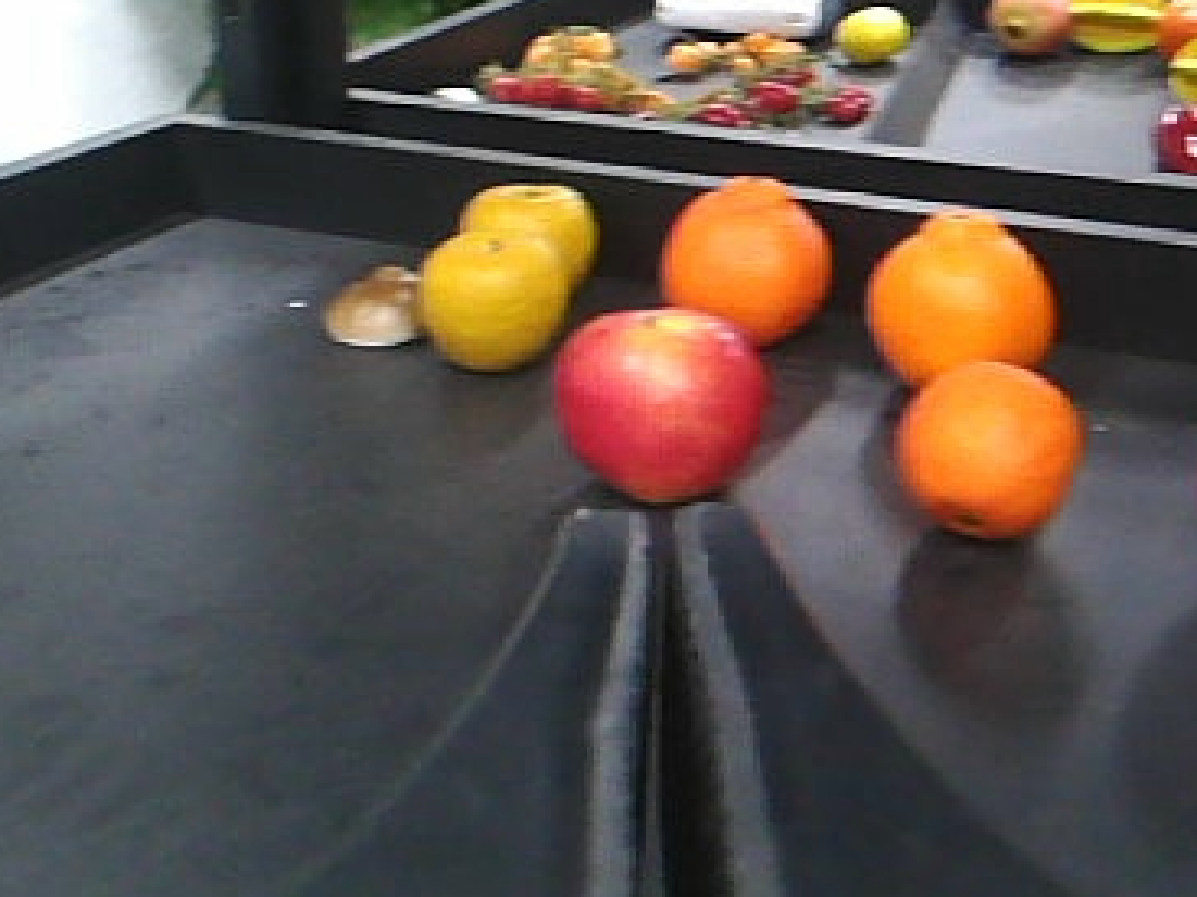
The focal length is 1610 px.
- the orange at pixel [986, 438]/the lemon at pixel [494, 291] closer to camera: the orange
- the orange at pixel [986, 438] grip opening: 7.7 cm
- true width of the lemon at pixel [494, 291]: 8.2 cm
